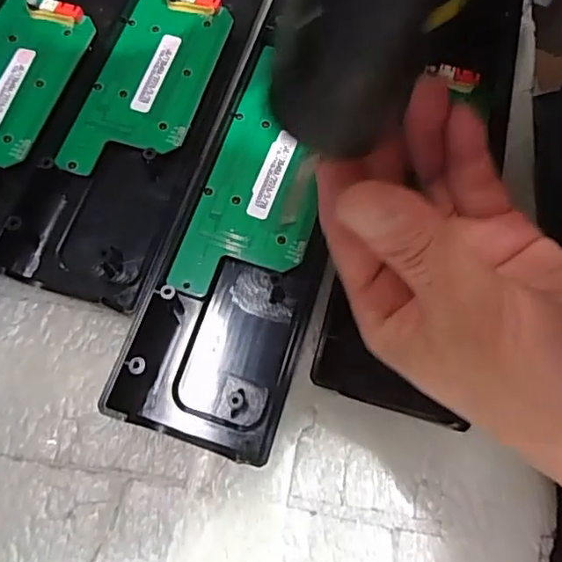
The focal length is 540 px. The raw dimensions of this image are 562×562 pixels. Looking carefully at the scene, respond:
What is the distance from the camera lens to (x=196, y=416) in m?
0.238

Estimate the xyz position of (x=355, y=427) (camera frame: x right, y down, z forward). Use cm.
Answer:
(3.2, 5.7, 24.6)

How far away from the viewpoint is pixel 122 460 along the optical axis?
0.238 meters

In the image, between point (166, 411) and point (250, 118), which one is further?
point (250, 118)

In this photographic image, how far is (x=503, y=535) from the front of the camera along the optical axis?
238 mm

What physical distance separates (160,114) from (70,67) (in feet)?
0.185

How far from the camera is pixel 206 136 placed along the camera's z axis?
0.263 meters

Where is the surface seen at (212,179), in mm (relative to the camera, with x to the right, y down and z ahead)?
(-33, -51, 257)

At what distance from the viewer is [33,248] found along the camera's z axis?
25.2 centimetres

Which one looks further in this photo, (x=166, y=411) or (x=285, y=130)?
(x=285, y=130)

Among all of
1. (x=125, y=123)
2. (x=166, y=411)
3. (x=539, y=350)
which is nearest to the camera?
(x=539, y=350)

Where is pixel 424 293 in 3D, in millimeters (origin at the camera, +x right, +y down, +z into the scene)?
(37, 1, 144)

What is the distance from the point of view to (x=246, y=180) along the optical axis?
10.18 inches

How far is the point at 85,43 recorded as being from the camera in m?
0.273

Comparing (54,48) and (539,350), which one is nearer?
(539,350)

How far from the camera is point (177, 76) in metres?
0.269

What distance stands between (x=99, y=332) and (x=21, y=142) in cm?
10.0

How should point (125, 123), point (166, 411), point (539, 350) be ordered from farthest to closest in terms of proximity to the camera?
point (125, 123)
point (166, 411)
point (539, 350)

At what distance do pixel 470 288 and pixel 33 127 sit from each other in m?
0.221

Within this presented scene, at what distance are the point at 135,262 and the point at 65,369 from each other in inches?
2.08

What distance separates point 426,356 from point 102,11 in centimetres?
25.6

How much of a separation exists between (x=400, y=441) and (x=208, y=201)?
13.3 cm

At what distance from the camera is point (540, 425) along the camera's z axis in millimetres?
152
